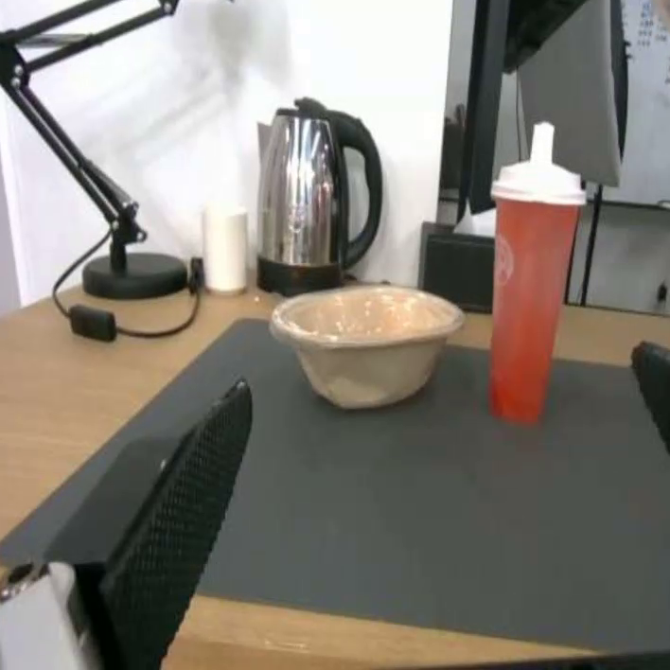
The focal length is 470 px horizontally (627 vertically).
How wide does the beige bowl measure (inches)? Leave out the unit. 5.8
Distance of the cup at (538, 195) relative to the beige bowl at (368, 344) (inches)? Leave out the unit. 6.9
